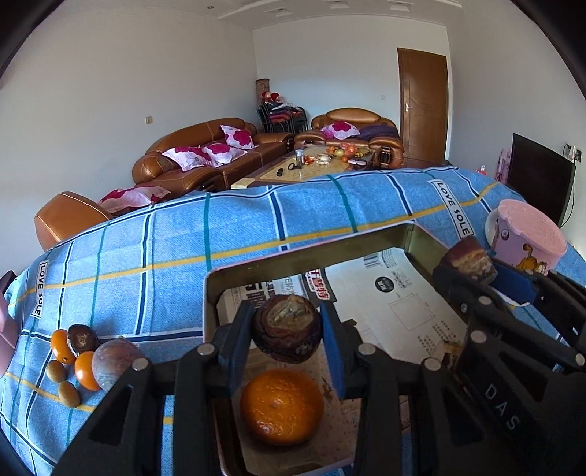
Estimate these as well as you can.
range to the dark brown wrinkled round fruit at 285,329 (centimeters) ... 9.7
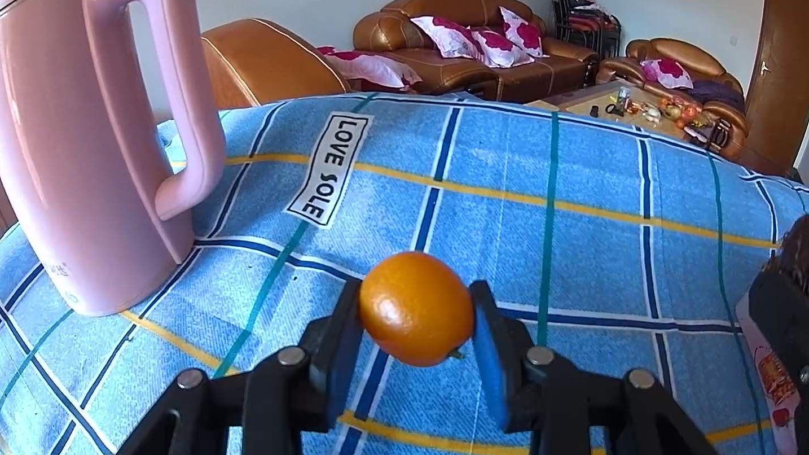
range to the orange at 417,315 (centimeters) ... 9.5
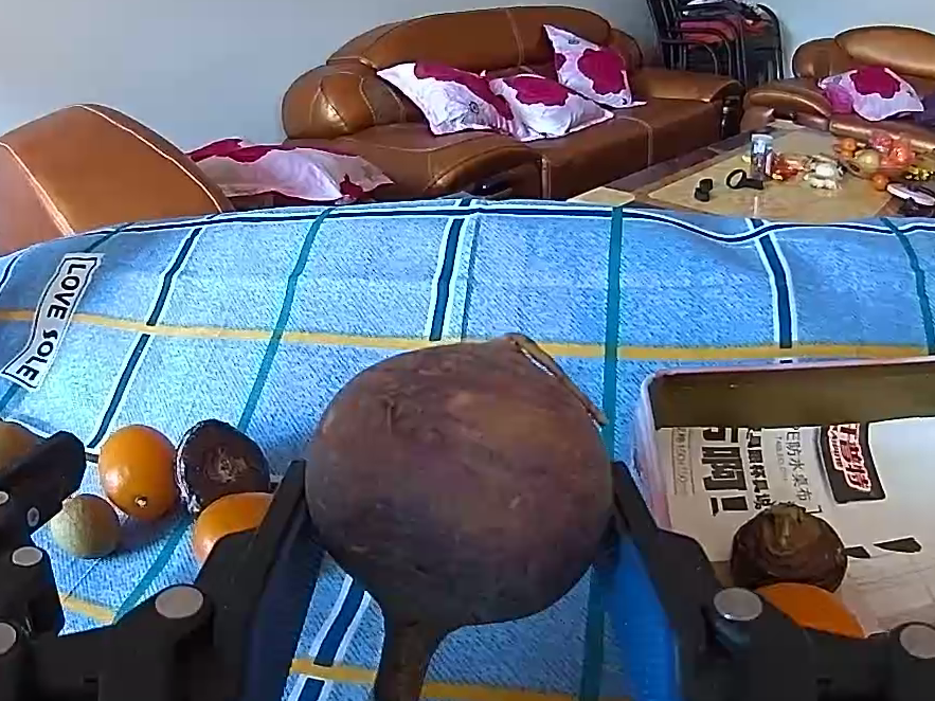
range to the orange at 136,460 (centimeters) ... 22.6
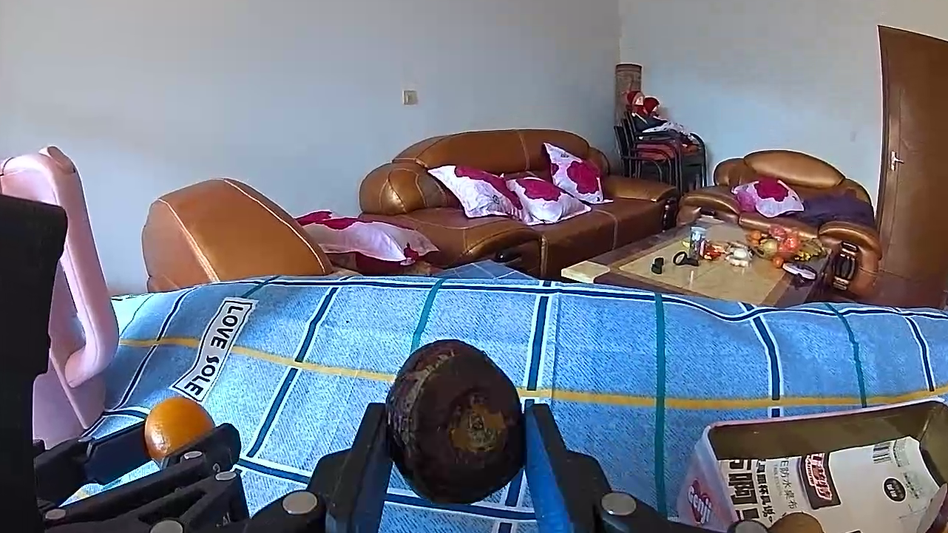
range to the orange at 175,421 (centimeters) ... 16.0
